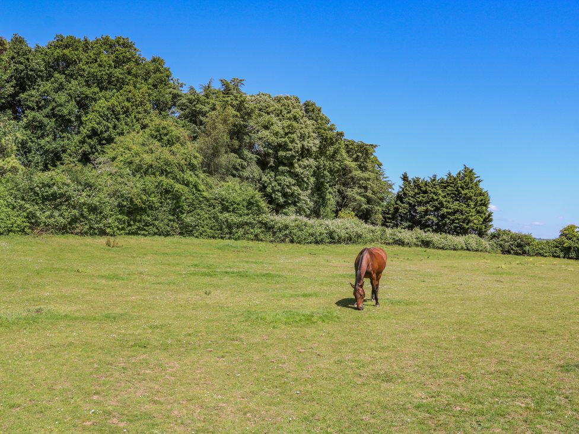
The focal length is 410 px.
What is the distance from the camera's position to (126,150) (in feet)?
138

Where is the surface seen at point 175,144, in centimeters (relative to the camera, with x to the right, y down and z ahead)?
(-1167, -743, 4181)

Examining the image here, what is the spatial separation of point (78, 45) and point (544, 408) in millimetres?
58711

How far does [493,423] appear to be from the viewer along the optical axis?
7117mm

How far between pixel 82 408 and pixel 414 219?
6151 centimetres

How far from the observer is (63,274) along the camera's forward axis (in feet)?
65.6

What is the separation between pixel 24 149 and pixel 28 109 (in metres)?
5.23

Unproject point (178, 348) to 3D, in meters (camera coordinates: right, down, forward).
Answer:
(-2.94, 3.49, 10.88)

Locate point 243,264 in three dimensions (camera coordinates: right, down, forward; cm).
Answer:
(-300, 312, 2670)

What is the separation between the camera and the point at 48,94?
47.9 meters

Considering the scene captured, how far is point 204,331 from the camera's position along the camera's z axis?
12.4 metres

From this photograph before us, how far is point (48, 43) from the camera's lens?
5025cm

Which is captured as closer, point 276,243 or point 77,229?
point 77,229

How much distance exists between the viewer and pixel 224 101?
48562 mm

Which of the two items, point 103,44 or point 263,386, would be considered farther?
point 103,44

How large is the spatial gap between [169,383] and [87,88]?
49737 mm

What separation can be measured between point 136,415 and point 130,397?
76cm

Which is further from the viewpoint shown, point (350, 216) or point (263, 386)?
point (350, 216)

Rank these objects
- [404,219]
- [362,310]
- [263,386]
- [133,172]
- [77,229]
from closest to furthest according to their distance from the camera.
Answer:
[263,386] → [362,310] → [77,229] → [133,172] → [404,219]

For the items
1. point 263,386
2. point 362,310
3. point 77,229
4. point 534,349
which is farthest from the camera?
point 77,229

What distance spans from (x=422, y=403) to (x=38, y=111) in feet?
176

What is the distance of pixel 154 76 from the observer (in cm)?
5406

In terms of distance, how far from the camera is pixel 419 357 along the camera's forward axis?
1048 cm
